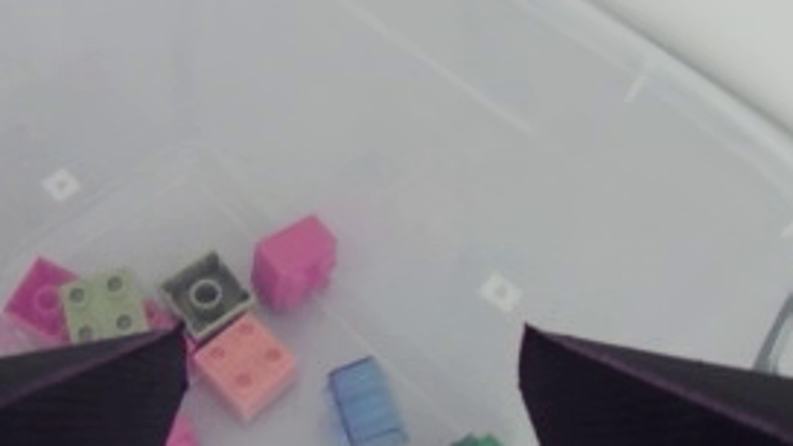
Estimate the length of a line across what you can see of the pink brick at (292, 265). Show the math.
Physical size: about 4.0 cm
Endpoints: (254, 285), (335, 244)
Size in the image = sqrt((335 - 254)^2 + (285 - 244)^2) = 91 px
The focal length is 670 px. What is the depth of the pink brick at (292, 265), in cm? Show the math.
Depth = focal length * physical size / size in the image = 670 * 4.0 / 91 = 29.5 cm
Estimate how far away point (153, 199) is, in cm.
32.8
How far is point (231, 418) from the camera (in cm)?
26.2
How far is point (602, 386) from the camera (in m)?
0.081
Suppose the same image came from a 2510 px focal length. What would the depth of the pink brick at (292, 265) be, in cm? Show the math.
Depth = focal length * physical size / size in the image = 2510 * 4.0 / 91 = 110.3 cm
